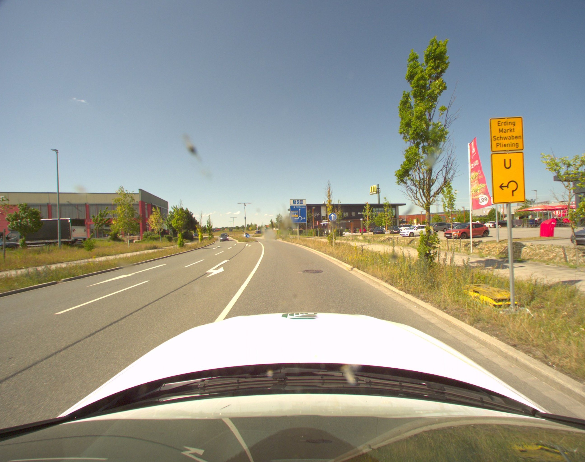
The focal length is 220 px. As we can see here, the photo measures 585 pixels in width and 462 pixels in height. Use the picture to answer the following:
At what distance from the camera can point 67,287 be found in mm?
7349

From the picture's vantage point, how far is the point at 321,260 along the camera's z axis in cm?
1102

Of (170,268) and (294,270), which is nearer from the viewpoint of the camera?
(294,270)

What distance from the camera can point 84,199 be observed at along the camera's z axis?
167 feet

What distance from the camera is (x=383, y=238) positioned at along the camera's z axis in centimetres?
3176

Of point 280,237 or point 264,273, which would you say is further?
point 280,237

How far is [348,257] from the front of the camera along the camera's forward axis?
10.7 meters

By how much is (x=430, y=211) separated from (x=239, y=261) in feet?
29.5

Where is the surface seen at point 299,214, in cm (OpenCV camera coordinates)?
(49, -225, 3272)

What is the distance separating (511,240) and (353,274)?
694 inches

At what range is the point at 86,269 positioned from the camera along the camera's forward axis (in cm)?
1005

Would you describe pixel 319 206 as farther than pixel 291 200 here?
Yes

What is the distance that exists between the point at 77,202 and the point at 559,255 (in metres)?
75.9

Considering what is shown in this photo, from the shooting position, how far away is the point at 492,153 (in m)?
3.92

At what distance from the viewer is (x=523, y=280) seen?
4.97m

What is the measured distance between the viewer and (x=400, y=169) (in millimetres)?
6074

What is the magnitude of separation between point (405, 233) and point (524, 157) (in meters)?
27.4

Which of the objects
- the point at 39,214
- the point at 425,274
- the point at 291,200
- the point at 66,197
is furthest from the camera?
the point at 66,197

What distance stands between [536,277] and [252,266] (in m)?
8.92

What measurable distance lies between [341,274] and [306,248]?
12015mm

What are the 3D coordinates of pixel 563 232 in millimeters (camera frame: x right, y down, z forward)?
(26690, 241, 21867)

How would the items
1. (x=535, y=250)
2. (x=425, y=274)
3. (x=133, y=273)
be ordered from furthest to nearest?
(x=535, y=250), (x=133, y=273), (x=425, y=274)

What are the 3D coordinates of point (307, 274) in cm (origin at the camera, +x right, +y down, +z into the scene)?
(39, 154, 766)
